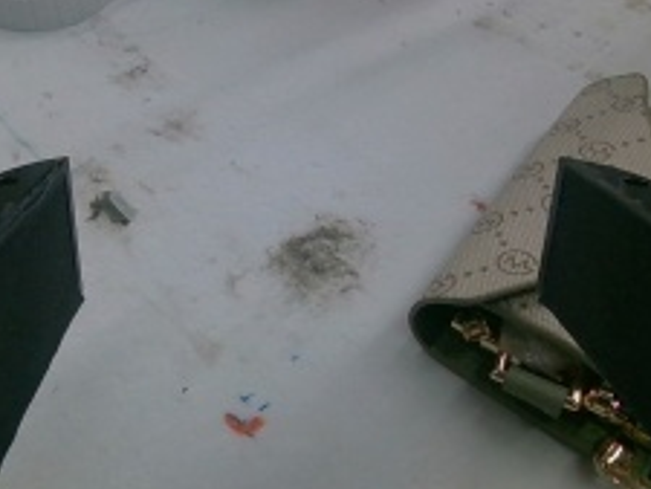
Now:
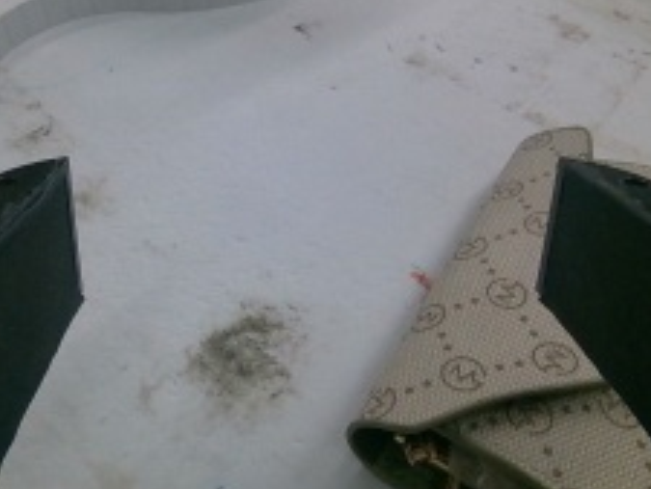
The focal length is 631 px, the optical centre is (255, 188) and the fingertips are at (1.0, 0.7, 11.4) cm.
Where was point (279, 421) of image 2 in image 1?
[348, 309]
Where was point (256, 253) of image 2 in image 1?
[330, 177]
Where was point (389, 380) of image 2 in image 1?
[450, 268]
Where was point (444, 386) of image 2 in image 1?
[499, 271]
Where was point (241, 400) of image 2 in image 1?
[315, 292]
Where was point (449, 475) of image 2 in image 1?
[499, 354]
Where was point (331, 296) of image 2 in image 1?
[397, 215]
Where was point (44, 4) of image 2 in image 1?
out of view
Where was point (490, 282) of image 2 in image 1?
[545, 195]
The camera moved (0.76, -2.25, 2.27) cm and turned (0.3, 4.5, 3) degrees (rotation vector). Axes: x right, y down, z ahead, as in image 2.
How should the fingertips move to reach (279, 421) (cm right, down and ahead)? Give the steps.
Match in image 1: (348, 309)
Lens distortion: small
Without the rotation = (348, 309) rotated by (-0.3, -4.5, -3) degrees = (304, 308)
Parallax in y = 308 - 421 = -113 px
Pixels from centre = 308 - 188 = 120 px
Depth = (focal length * move down - pixels from centre * move ahead) / parallax = (631 * (-2.25) - 120 * 2.27) / (-113) = (-1419.75 - 272.4) / (-113) = -1692.15 / (-113) = 15.0 cm
Right of the camera = (x - centre x) * depth / focal length = (279 - 255) * 15.0 / 631 = 0.6 cm
Down from the camera = (y - centre y) * depth / focal length = (421 - 188) * 15.0 / 631 = 5.5 cm
Offset = (right, down, depth) - fingertips = (0.6, 5.5, 15.0) - (1.0, 0.7, 11.4) = (-0.4, 4.8, 3.6) cm
Would the fingertips close on that exact spot? no
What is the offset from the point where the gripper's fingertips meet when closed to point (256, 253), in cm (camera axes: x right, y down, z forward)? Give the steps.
Match in image 1: (330, 177)
Lens distortion: small
Without the rotation = (330, 177) rotated by (-0.3, -4.5, -3) degrees = (280, 178)
Parallax in y = 178 - 253 = -75 px
Pixels from centre = 178 - 188 = -10 px
Depth = (focal length * move down - pixels from centre * move ahead) / parallax = (631 * (-2.25) - (-10) * 2.27) / (-75) = (-1419.75 - (-22.7)) / (-75) = -1397.05 / (-75) = 18.6 cm
Right of the camera = (x - centre x) * depth / focal length = (256 - 255) * 18.6 / 631 = 0.0 cm
Down from the camera = (y - centre y) * depth / focal length = (253 - 188) * 18.6 / 631 = 1.9 cm
Offset = (right, down, depth) - fingertips = (0.0, 1.9, 18.6) - (1.0, 0.7, 11.4) = (-1.0, 1.2, 7.2) cm
Would the fingertips close on that exact spot? no
